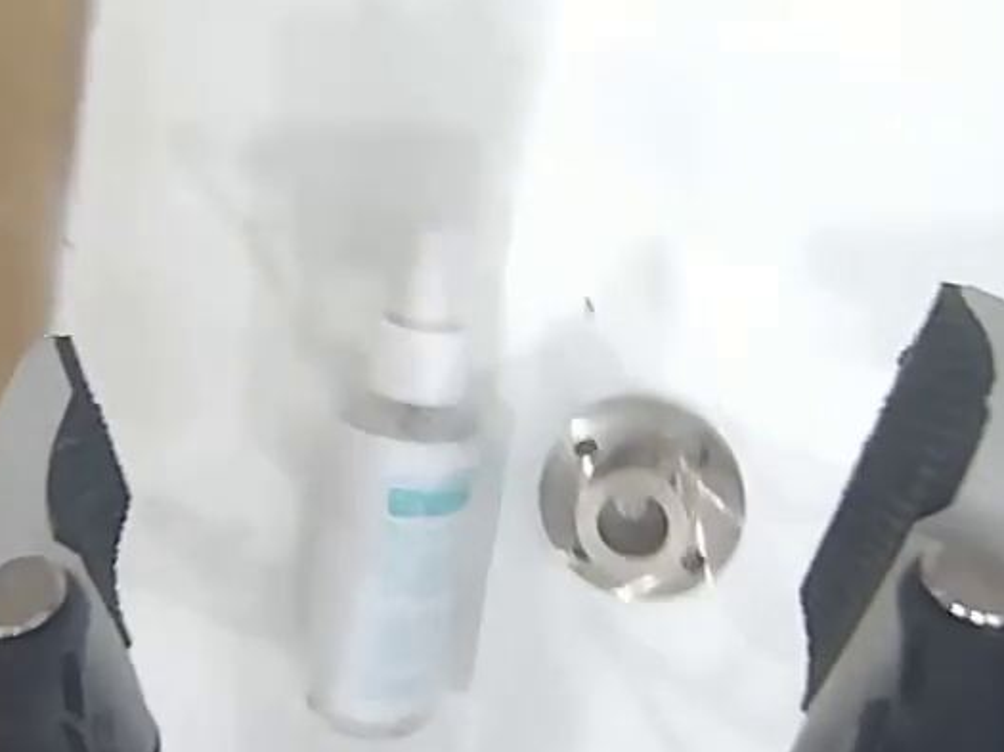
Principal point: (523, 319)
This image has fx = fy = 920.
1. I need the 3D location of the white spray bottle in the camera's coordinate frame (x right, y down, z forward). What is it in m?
(-0.029, 0.064, 0.241)
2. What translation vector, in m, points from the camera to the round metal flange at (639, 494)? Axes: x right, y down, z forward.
(0.037, 0.050, 0.251)
